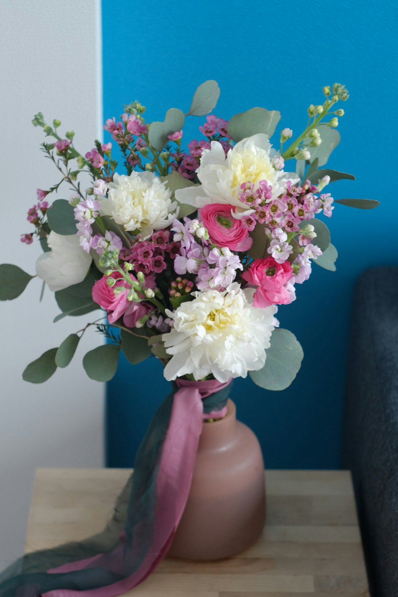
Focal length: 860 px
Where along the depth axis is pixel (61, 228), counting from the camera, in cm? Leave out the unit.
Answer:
98.6
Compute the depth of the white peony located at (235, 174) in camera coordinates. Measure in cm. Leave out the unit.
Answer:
89.8
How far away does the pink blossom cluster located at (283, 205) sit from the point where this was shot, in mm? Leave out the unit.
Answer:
892
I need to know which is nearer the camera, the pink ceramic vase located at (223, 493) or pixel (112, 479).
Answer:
pink ceramic vase located at (223, 493)
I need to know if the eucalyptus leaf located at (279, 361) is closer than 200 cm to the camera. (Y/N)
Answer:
Y
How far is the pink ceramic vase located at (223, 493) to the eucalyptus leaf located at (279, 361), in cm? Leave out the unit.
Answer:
21.6
